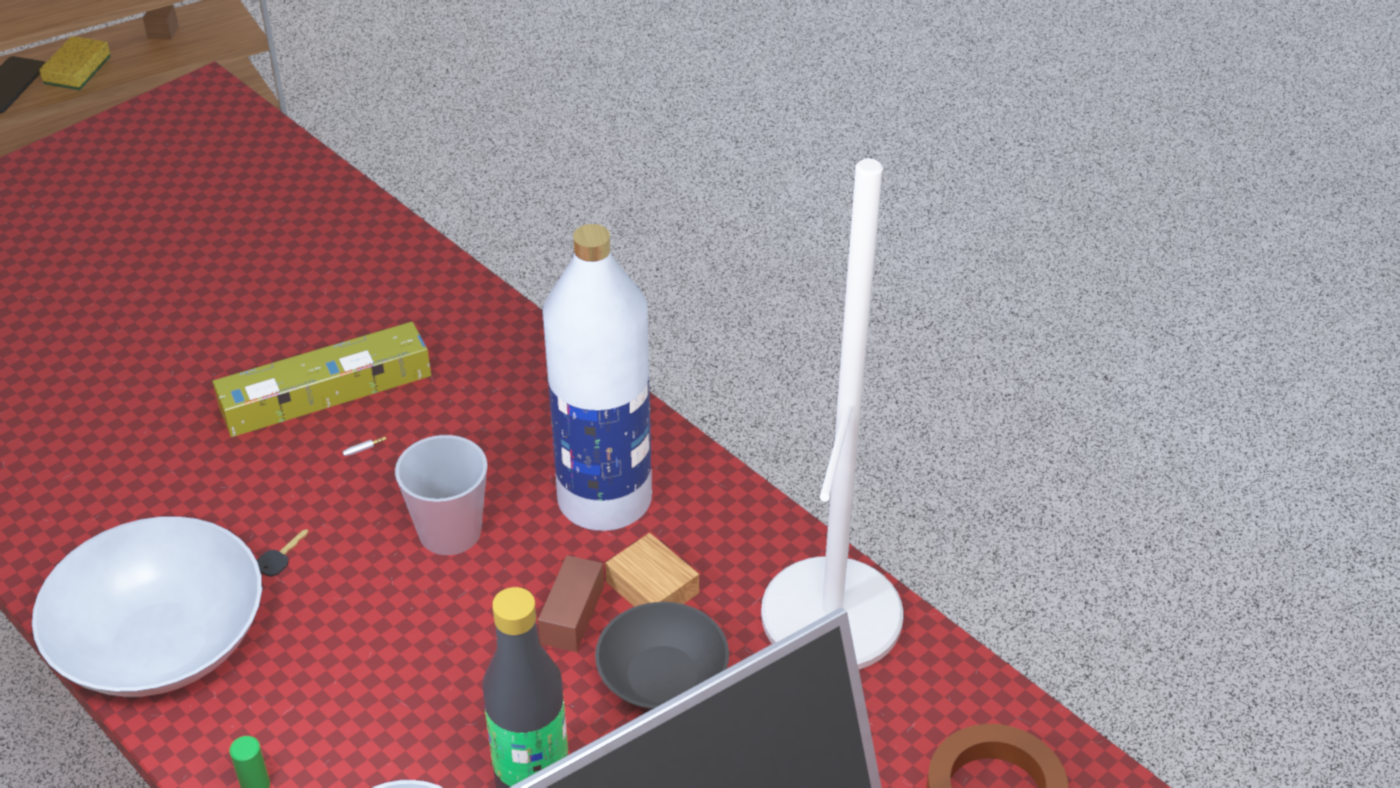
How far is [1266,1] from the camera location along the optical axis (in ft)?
11.738

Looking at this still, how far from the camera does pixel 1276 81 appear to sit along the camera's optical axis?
338.1 centimetres

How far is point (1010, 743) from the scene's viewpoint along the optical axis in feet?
4.820

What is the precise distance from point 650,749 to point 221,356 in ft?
2.533

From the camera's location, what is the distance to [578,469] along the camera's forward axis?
1.614 m

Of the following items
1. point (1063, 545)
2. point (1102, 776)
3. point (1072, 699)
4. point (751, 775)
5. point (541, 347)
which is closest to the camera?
point (751, 775)

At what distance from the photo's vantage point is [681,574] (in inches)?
62.72

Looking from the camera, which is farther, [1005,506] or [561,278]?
[1005,506]

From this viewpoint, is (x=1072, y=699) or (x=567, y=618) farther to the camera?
(x=1072, y=699)

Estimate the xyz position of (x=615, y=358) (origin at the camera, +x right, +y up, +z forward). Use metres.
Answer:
(-0.071, 0.030, 1.520)

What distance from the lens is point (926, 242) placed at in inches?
119.75

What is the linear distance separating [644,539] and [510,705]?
307 millimetres

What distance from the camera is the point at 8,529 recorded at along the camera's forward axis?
65.50 inches

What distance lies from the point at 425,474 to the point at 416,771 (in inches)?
11.37

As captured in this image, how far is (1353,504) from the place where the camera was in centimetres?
261.9

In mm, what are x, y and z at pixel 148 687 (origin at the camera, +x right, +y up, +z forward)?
(-445, -237, 1469)

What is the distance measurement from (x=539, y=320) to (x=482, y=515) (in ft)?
0.953

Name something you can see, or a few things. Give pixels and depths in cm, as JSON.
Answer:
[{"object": "bottle", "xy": [599, 387], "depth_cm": 153.8}, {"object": "box", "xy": [321, 378], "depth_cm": 175.4}]
